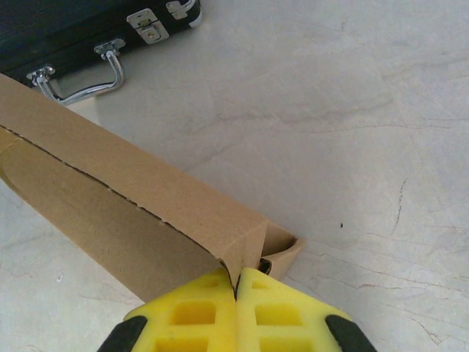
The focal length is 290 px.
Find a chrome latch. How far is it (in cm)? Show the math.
Position in the image: (143, 21)
Endpoints: (139, 34), (157, 18)
Apparent size = √((157 - 139)² + (34 - 18)²) = 24 px
True size ≈ 2.5 cm
Distance = focal length × true size / apparent size = 290 × 2.5 / 24 = 30.2 cm
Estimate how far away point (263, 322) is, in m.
0.071
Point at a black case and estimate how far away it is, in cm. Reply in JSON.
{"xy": [57, 33], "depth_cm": 28.4}
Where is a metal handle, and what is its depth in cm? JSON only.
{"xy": [108, 50], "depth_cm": 30.2}
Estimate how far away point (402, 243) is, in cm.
21.4
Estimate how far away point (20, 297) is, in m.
0.308
